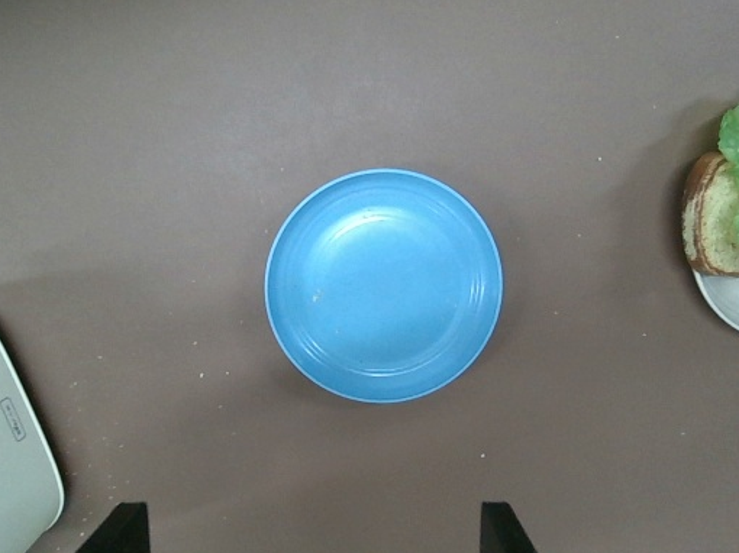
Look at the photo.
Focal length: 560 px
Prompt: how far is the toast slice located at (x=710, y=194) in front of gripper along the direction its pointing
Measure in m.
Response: I'd say 0.282 m.

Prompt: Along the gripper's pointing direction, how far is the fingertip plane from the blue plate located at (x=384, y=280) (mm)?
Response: 324 mm in the pointing direction.

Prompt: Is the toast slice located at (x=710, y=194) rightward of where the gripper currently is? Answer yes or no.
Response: yes

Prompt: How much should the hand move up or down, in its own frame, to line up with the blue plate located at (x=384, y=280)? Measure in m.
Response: It's 0.052 m up.

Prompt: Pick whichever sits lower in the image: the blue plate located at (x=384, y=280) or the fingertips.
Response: In the image, the fingertips appear lower than the blue plate located at (x=384, y=280).

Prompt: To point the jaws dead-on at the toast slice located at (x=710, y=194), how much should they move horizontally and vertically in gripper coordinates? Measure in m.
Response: Shift 0.289 m right and 0.121 m up.

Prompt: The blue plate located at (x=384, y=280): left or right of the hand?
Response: Should be right.

